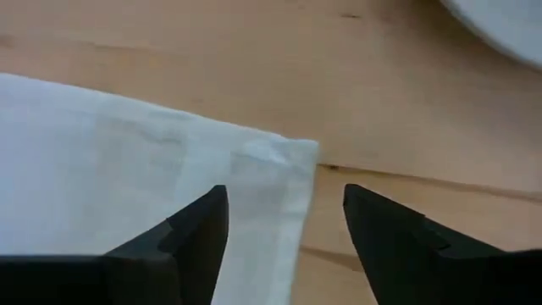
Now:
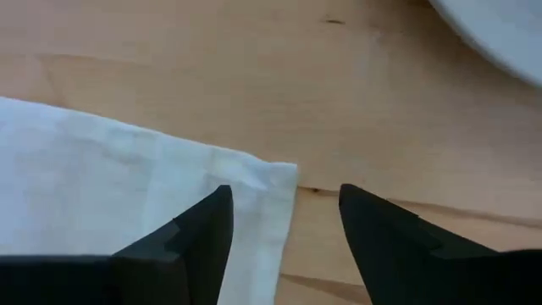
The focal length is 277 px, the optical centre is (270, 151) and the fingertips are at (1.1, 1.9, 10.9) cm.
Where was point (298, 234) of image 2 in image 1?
[317, 208]
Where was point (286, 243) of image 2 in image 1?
[306, 218]
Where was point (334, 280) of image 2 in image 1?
[351, 254]
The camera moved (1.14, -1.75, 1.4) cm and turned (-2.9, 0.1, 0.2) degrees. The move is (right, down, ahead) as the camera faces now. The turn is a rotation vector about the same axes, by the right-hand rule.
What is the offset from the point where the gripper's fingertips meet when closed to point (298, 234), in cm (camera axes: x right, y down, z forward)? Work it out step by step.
In image 1: (317, 208)
Lens distortion: small
With the camera's turn undone = (317, 208) rotated by (2.9, -0.1, -0.2) degrees = (316, 193)
Disparity in y = 193 - 234 = -41 px
Pixels from centre = 193 - 151 = 42 px
Depth = (focal length * move down - pixels from centre * move ahead) / disparity = (277 * (-1.75) - 42 * 1.4) / (-41) = (-484.75 - 58.8) / (-41) = -543.55 / (-41) = 13.3 cm
Right of the camera = (x - centre x) * depth / focal length = (298 - 270) * 13.3 / 277 = 1.3 cm
Down from the camera = (y - centre y) * depth / focal length = (234 - 151) * 13.3 / 277 = 4.0 cm
From the fingertips = (right, down, depth) - fingertips = (1.3, 4.0, 13.3) - (1.1, 1.9, 10.9) = (0.2, 2.1, 2.4) cm
Between the fingers? no
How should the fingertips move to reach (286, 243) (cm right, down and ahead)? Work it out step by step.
In image 1: (306, 218)
Lens distortion: small
With the camera's turn undone = (306, 218) rotated by (2.9, -0.1, -0.2) degrees = (305, 203)
Disparity in y = 203 - 243 = -40 px
Pixels from centre = 203 - 151 = 52 px
Depth = (focal length * move down - pixels from centre * move ahead) / disparity = (277 * (-1.75) - 52 * 1.4) / (-40) = (-484.75 - 72.8) / (-40) = -557.55 / (-40) = 13.9 cm
Right of the camera = (x - centre x) * depth / focal length = (286 - 270) * 13.9 / 277 = 0.8 cm
Down from the camera = (y - centre y) * depth / focal length = (243 - 151) * 13.9 / 277 = 4.6 cm
From the fingertips = (right, down, depth) - fingertips = (0.8, 4.6, 13.9) - (1.1, 1.9, 10.9) = (-0.3, 2.7, 3.0) cm
Between the fingers? no
